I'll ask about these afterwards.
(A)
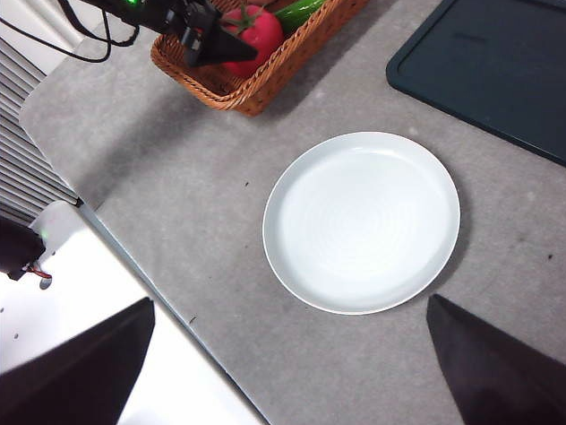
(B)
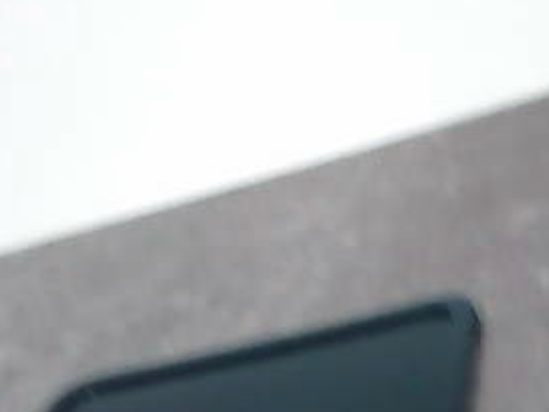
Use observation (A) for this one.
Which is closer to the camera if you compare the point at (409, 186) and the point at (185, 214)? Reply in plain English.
Between the point at (185, 214) and the point at (409, 186), the nearer to the camera turns out to be the point at (409, 186).

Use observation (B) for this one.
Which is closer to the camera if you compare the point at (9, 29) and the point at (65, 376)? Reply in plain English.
Weighing the point at (9, 29) against the point at (65, 376) for camera distance, the nearer is the point at (65, 376).

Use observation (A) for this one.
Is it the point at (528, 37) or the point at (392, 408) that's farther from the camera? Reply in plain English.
Of the point at (528, 37) and the point at (392, 408), the one sitting further away is the point at (528, 37).

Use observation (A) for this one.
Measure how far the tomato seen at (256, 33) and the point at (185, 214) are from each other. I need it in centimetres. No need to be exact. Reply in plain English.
The distance from the tomato seen at (256, 33) to the point at (185, 214) is 22 centimetres.

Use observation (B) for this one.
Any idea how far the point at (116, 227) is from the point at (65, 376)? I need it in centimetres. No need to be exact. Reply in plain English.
The distance of the point at (116, 227) from the point at (65, 376) is about 25 centimetres.

